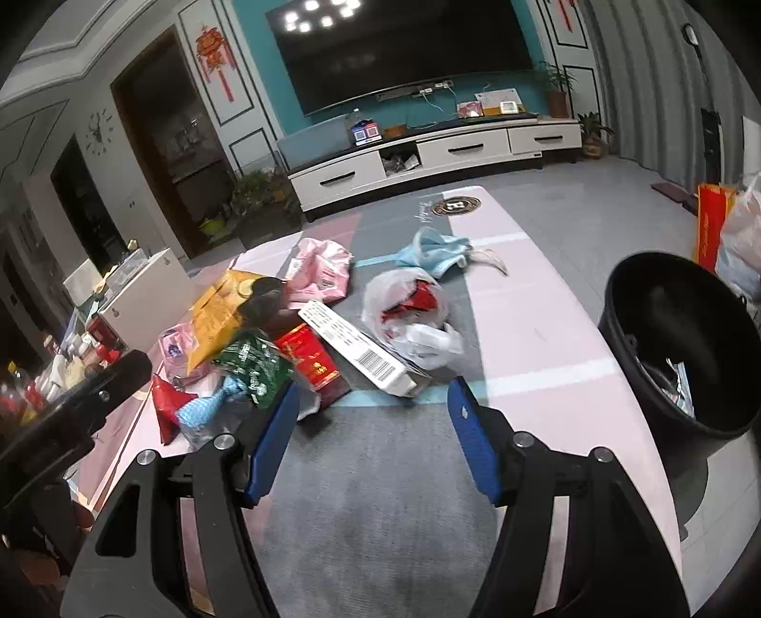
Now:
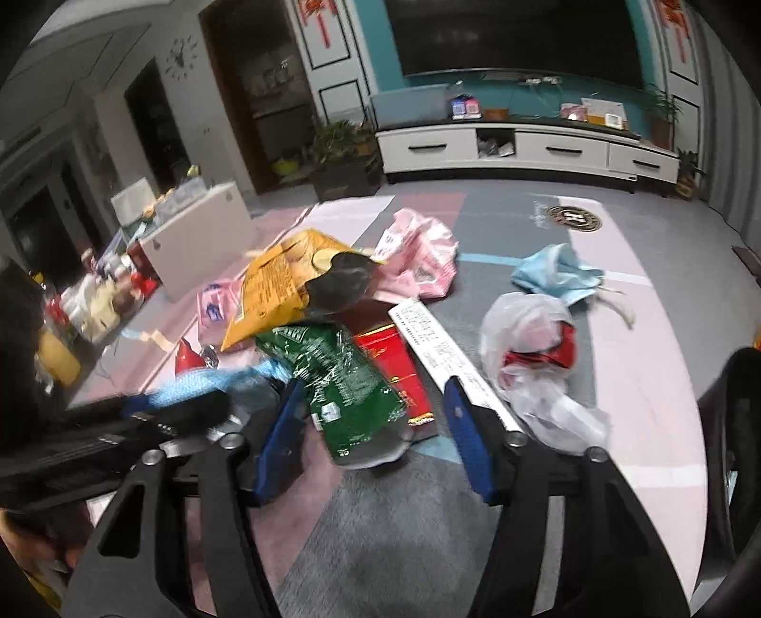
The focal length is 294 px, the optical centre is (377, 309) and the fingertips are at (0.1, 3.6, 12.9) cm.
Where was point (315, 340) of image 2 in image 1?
[245, 345]
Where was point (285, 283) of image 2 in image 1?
[223, 312]
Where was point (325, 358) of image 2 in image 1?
[253, 355]
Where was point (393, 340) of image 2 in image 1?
[306, 333]
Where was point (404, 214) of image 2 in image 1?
[304, 242]
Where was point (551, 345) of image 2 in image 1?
[406, 297]
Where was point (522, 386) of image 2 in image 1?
[399, 334]
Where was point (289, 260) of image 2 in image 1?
[222, 296]
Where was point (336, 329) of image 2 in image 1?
[255, 333]
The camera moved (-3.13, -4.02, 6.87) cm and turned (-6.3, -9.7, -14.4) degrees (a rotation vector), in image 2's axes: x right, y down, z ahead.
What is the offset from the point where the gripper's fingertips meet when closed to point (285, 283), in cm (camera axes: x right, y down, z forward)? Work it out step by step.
In image 1: (223, 312)
Lens distortion: too large to triangulate
Estimated depth ≈ 21.5 cm
Right of the camera ≈ -7.0 cm
Down from the camera ≈ -2.0 cm
Offset = (right, down, depth) − fingertips = (-7.0, -2.0, 21.5) − (0.1, 3.6, 12.9) = (-7.1, -5.6, 8.6) cm
Between the fingers? no
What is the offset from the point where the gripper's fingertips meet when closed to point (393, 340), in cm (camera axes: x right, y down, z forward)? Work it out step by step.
In image 1: (306, 333)
Lens distortion: small
With the camera's turn undone = (306, 333) rotated by (6.3, 9.7, 14.4) degrees = (357, 289)
Shift in y = 289 − 340 = -51 px
Pixels from centre = 289 − 309 = -20 px
Depth = (focal length × move down − pixels from centre × move ahead) ÷ shift = (294 × (-4.02) − (-20) × 6.87) ÷ (-51) = (-1181.88 − (-137.4)) ÷ (-51) = -1044.48 ÷ (-51) = 20.5 cm
Right of the camera = (x − centre x) × depth ÷ focal length = (393 − 377) × 20.5 ÷ 294 = 1.1 cm
Down from the camera = (y − centre y) × depth ÷ focal length = (340 − 309) × 20.5 ÷ 294 = 2.2 cm
Offset = (right, down, depth) − fingertips = (1.1, 2.2, 20.5) − (0.1, 3.6, 12.9) = (1.0, -1.4, 7.6) cm
Between the fingers? no
